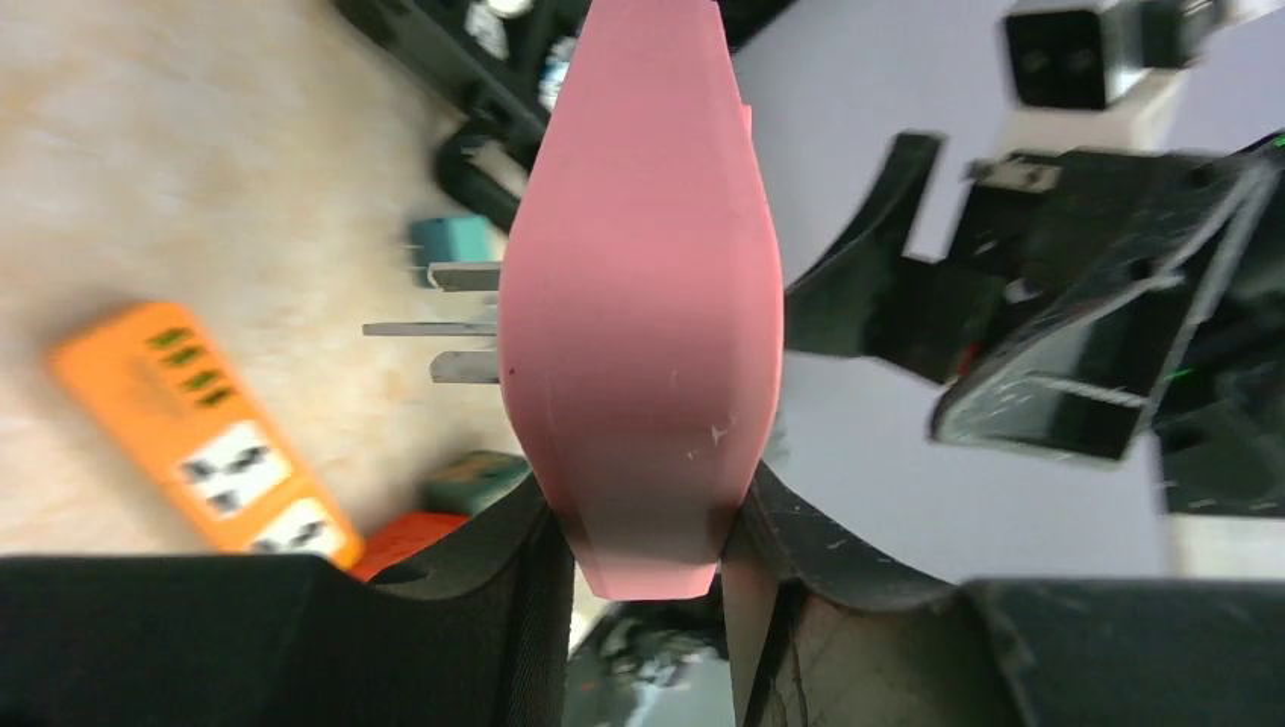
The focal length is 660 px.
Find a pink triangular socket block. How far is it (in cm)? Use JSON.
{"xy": [640, 283], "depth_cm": 6.8}
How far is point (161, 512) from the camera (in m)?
0.296
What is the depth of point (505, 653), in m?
0.069
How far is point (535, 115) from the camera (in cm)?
40.3
